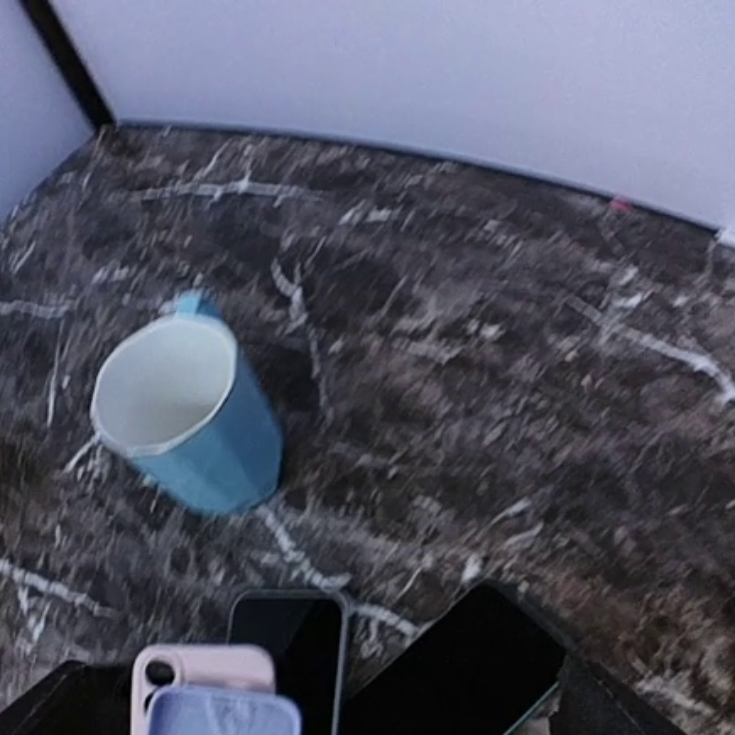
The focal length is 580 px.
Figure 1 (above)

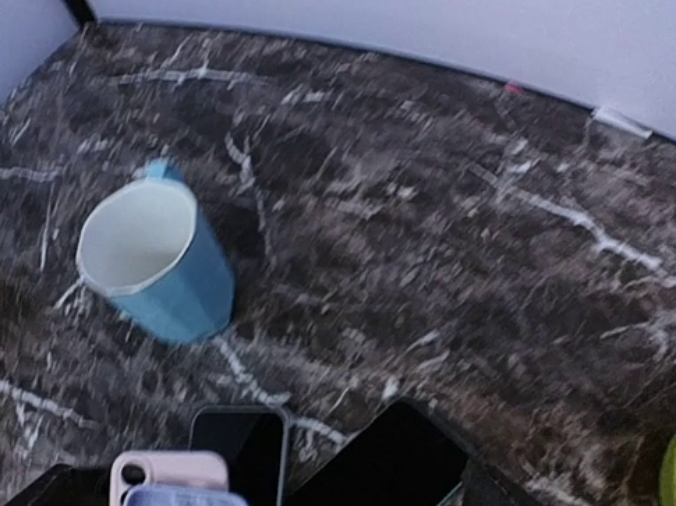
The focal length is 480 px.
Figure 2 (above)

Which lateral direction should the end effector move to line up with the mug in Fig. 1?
Left
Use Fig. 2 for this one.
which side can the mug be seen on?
Left
